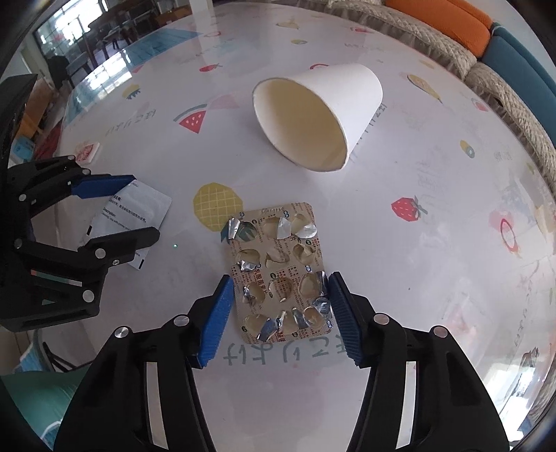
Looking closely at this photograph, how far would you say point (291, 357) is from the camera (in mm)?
105

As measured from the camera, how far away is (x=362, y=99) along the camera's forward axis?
0.363ft

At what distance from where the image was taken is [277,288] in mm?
114

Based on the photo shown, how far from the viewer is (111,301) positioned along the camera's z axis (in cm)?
11.6

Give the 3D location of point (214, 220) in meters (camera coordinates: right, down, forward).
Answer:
(-0.043, -0.005, 0.136)

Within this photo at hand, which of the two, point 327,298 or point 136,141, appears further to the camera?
point 136,141

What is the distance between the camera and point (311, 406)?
0.094m

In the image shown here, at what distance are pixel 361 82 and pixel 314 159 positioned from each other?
0.217ft

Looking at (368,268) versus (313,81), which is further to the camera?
(368,268)

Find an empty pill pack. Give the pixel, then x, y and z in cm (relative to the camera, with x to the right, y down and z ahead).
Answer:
(278, 271), at (-0.1, 2.4, 11.7)

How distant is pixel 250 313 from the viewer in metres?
0.111

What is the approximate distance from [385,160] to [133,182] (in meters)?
0.211

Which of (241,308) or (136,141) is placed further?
(136,141)

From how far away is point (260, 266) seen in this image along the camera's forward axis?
0.119 m

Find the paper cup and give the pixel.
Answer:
(320,114)

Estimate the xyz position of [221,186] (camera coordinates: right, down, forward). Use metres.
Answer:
(-0.042, -0.029, 0.145)

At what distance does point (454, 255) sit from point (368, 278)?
7.9 cm

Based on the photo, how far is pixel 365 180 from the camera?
14.4 centimetres

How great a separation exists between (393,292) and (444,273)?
0.049m
